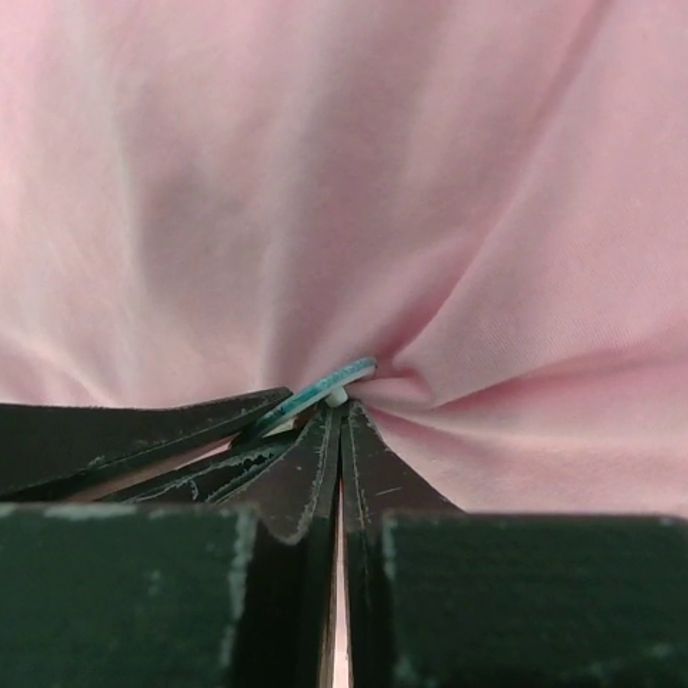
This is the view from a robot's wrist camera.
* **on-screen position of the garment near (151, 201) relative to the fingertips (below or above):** above
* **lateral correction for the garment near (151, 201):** left
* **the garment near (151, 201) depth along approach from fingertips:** 57 millimeters
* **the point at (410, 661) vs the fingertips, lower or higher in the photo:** lower
